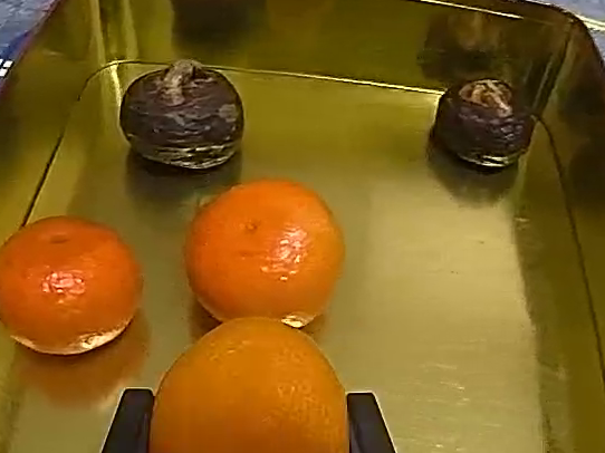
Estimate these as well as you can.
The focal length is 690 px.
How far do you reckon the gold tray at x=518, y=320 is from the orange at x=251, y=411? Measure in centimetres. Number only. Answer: 12.1
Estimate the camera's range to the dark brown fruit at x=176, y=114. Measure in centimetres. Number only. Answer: 20.3
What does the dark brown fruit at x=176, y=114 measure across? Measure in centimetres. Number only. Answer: 3.9
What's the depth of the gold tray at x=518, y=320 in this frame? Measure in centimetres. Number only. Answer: 18.9
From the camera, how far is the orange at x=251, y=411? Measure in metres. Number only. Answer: 0.099
